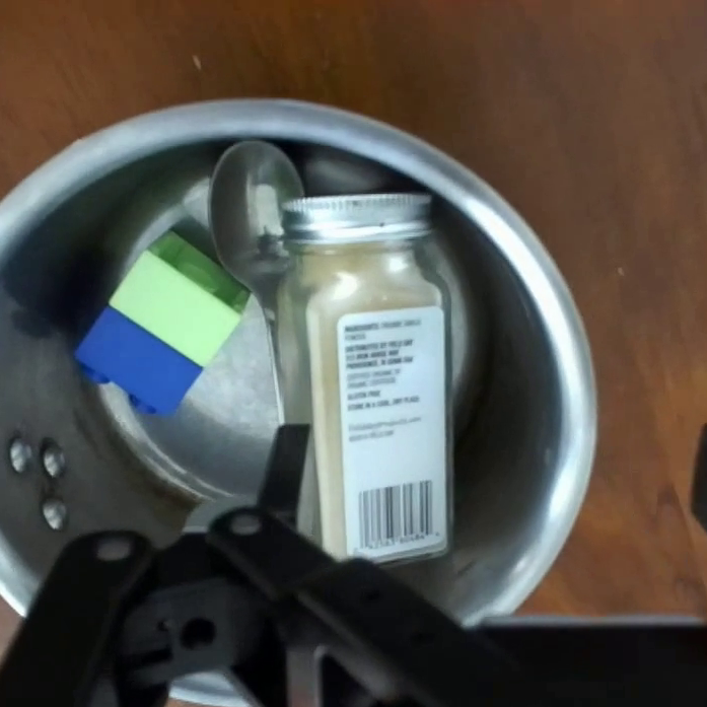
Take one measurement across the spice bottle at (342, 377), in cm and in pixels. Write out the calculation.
True size ≈ 4.7 cm
Opposite edges: (282, 379), (449, 375)
Size in pixels = √((449 − 282)² + (379 − 375)²) = 167 px
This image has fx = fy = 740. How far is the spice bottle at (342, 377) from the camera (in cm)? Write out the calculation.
Depth = focal length × true size / size in pixels = 740 × 4.7 / 167 = 20.8 cm
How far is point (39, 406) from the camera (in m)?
0.205
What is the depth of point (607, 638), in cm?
9.4
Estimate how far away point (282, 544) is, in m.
0.111
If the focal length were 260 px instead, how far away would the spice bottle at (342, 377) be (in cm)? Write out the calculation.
Depth = focal length × true size / size in pixels = 260 × 4.7 / 167 = 7.3 cm
